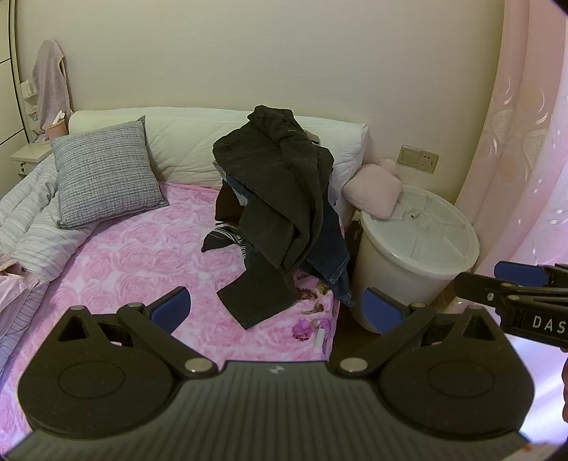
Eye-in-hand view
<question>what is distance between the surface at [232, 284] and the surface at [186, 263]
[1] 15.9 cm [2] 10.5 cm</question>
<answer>[1]</answer>
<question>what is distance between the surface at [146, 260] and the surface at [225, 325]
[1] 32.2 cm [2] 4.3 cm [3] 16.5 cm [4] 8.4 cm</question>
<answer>[1]</answer>
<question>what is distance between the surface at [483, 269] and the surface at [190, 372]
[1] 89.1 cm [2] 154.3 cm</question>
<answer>[1]</answer>
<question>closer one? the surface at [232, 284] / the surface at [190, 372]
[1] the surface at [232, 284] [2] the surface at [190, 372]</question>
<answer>[2]</answer>
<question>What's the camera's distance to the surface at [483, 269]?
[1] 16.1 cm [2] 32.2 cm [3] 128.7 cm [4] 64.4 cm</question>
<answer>[4]</answer>
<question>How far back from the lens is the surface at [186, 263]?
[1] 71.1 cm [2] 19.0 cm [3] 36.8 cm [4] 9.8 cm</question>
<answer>[1]</answer>
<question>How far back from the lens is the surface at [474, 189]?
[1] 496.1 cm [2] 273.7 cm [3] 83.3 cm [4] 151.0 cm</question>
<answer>[3]</answer>
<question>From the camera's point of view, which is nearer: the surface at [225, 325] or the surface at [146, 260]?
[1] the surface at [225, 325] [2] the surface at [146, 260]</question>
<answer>[1]</answer>
